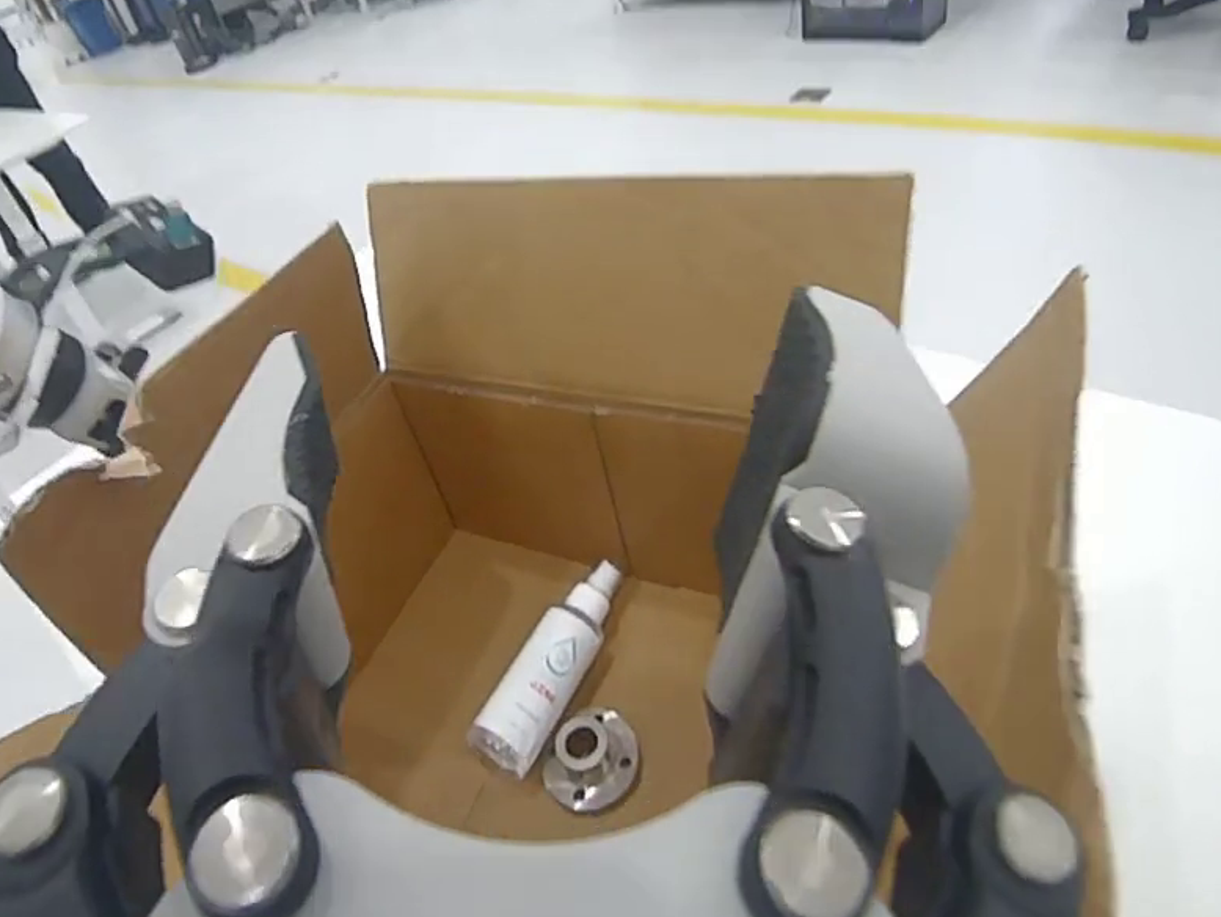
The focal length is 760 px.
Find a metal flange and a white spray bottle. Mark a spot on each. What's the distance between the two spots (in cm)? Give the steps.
Metal flange: at (586, 760), depth ≈ 40.4 cm
White spray bottle: at (545, 669), depth ≈ 43.3 cm
Offset across the image ≈ 4.4 cm
Depth offset = 43.3 − 40.4 = 2.9 cm
Straight-line distance = √(offset across the image² + depth offset²) = √(4.4² + 2.9²) = 5.3 cm
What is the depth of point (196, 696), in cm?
7.1
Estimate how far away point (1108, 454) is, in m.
0.48
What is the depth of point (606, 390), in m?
0.44
